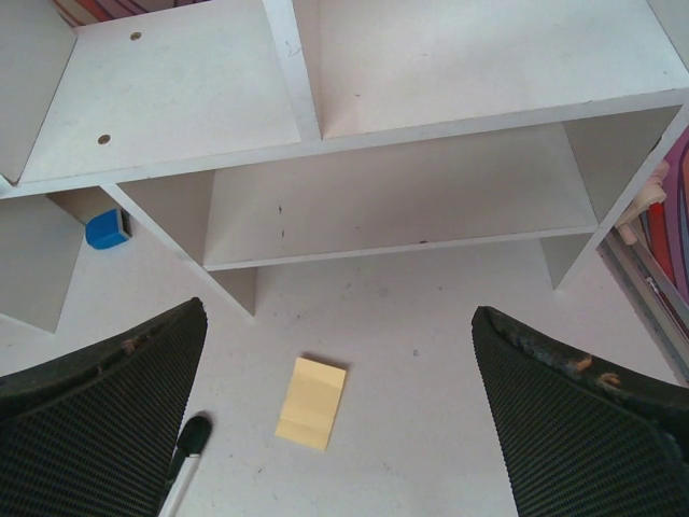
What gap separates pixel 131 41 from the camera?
0.972 ft

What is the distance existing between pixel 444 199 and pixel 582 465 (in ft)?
0.913

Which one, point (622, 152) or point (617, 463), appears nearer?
point (617, 463)

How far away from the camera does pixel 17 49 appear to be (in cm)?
26.0

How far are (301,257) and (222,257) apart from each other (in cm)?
6.8

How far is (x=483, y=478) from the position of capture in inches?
14.10

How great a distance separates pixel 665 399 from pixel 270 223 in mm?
319

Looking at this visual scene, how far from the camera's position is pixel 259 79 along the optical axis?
25.5 centimetres

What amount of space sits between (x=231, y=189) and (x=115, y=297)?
0.233 meters

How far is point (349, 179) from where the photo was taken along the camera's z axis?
36.8cm

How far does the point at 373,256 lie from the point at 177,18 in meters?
0.281

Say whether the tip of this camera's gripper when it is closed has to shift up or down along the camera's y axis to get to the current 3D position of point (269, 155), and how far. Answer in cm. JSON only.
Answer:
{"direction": "up", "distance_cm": 7.7}

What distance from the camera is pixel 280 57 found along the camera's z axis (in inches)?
7.10

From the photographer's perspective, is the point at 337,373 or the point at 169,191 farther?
the point at 337,373

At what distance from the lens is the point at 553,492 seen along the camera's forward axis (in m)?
0.093

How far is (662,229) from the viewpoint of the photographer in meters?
0.436

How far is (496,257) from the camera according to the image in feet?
1.460

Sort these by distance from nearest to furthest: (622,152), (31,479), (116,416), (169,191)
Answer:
1. (31,479)
2. (116,416)
3. (622,152)
4. (169,191)

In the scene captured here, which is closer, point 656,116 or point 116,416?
point 116,416

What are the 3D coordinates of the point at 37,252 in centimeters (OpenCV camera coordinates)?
(-35.0, -1.2, 48.3)

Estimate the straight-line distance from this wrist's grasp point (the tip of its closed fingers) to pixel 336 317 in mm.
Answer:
298

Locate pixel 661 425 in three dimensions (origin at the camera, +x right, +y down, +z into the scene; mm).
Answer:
(47, 24, 62)

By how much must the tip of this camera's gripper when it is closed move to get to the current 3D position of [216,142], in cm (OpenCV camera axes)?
(-6.9, -8.5, 8.9)

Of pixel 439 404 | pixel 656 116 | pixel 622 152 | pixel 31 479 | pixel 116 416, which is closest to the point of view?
pixel 31 479

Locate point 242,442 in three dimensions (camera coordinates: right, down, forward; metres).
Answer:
(-0.096, 0.171, 0.405)

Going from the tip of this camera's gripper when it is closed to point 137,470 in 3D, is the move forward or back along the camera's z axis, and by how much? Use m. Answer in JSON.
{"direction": "back", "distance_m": 0.048}

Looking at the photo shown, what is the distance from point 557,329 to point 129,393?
397mm
